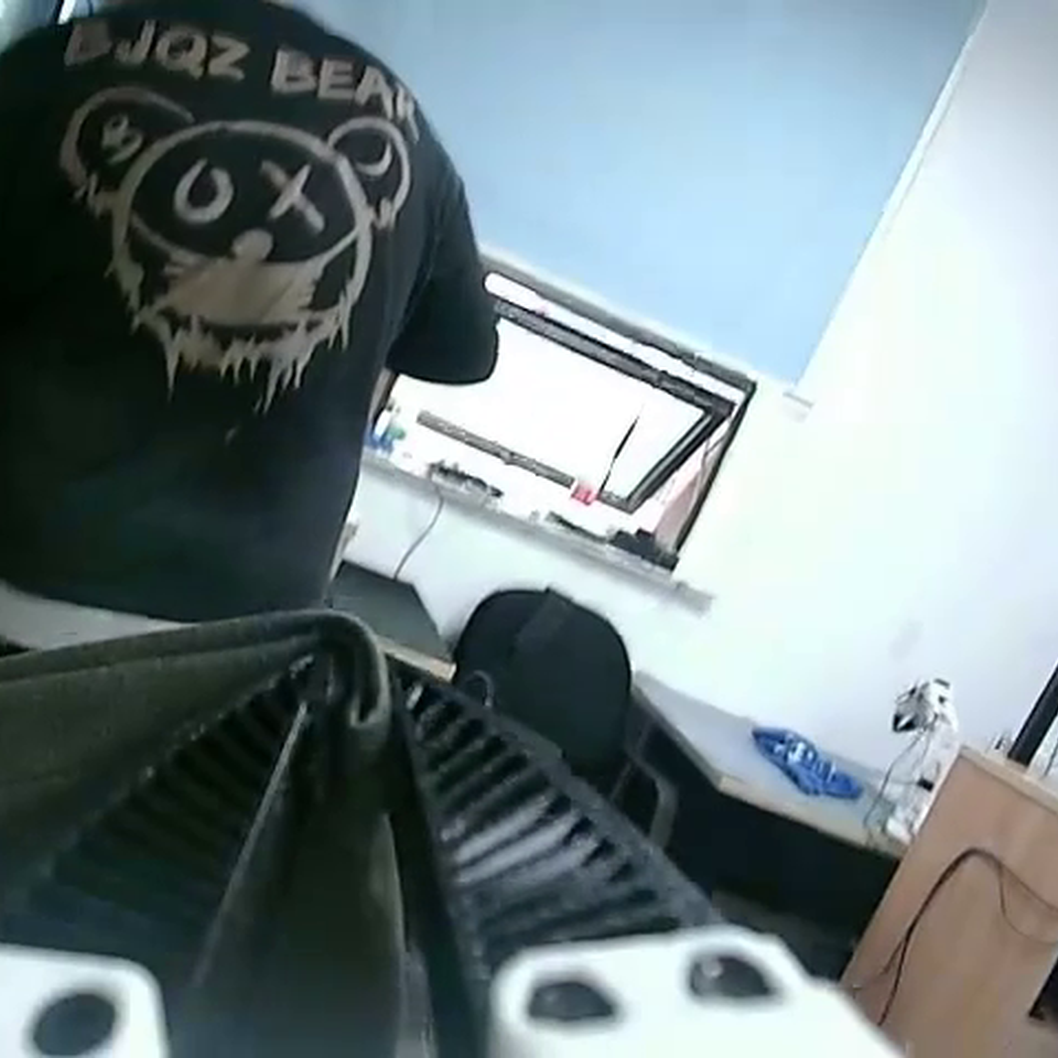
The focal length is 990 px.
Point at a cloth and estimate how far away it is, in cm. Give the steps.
Position in the image: (787, 750)
Endpoints: (759, 728), (846, 799)
Apparent span = sqrt((846 - 759)**2 + (799 - 728)**2) = 112 px
Actual span ~ 24.4 cm
Distance = focal length * actual span / apparent span = 990 * 24.4 / 112 = 215.7 cm
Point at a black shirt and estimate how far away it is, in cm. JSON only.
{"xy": [186, 214], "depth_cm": 74.4}
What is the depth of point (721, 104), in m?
2.166
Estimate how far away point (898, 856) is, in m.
1.954
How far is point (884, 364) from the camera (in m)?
2.304
